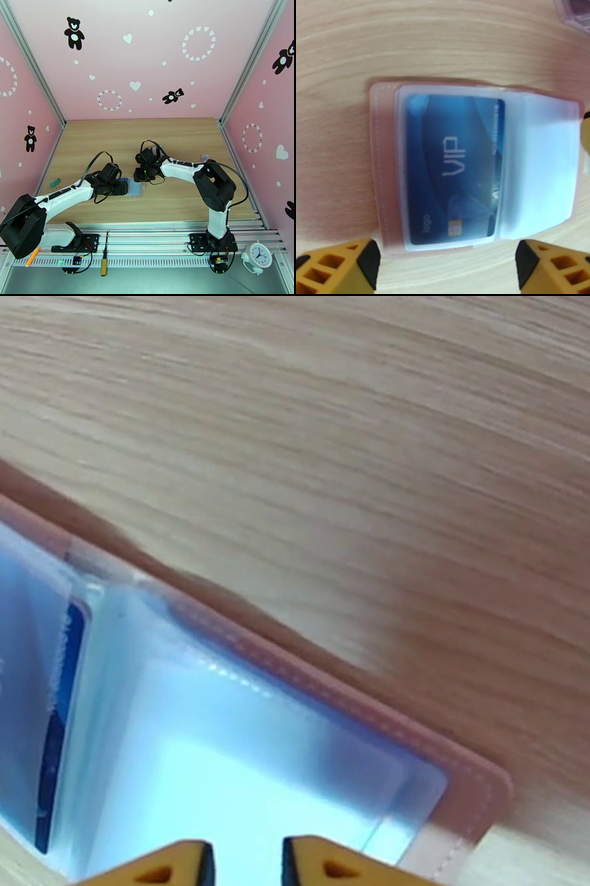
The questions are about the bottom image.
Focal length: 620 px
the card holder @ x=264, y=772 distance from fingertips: 2.8 cm.
